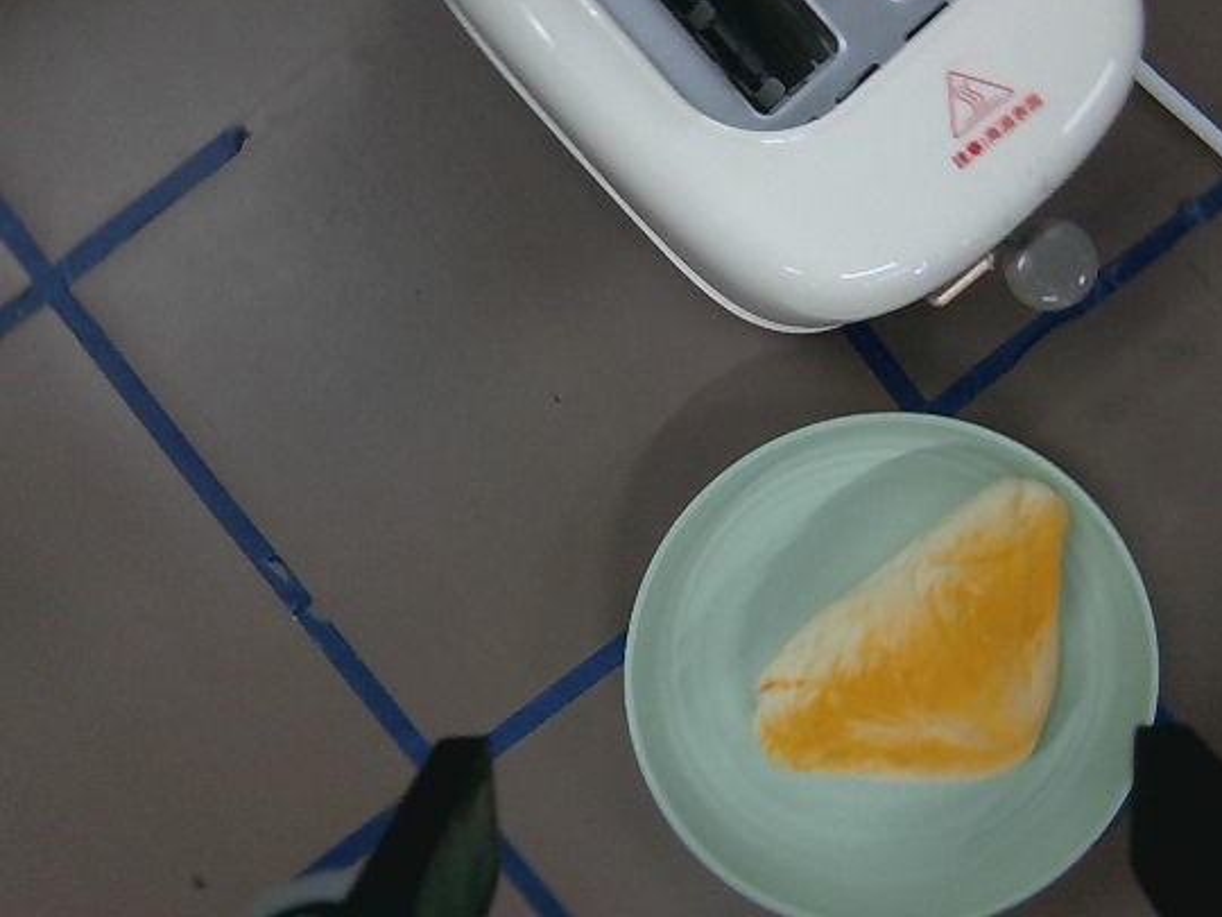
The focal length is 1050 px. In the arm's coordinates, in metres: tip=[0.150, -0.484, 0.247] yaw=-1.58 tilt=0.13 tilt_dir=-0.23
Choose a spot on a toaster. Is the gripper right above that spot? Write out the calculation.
Toaster: pixel (747, 170)
Where the gripper would land: (745, 532)
Offset right in the image ≈ -0.004 m
Offset up in the image ≈ 0.106 m
Image right, in the arm's axes = (cos(yaw), sin(yaw)) = (cos(-1.58), sin(-1.58)) = (-0.009, -1.000)
Image up, in the arm's axes = (-sin(yaw), cos(yaw)) = (1.000, -0.009)
Move = offset right · image right + offset up · image up = -0.004 · (-0.009, -1.000) + 0.106 · (1.000, -0.009) = (0.106, 0.003) m
New position = tip + move = (0.150, -0.484) + (0.106, 0.003) = (0.256, -0.481) m
Distance to move = √(0.106² + 0.003²) = 0.106 m
Lined up (within 0.02 m)? 0.106 ≥ 0.02, so no
